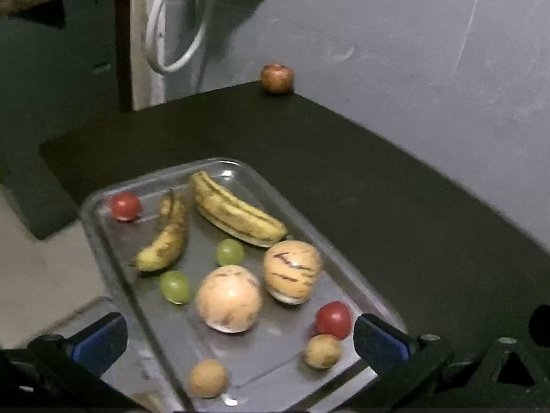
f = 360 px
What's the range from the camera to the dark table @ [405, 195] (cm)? The depth is 44.7 cm.
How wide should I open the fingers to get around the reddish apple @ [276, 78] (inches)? About 2.5 in across.
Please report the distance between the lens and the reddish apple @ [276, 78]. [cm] 60.8 cm, roughly.
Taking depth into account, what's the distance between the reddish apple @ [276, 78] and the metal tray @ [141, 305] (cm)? approx 49.2 cm
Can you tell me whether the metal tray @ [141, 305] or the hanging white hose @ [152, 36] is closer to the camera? The metal tray sits closer.
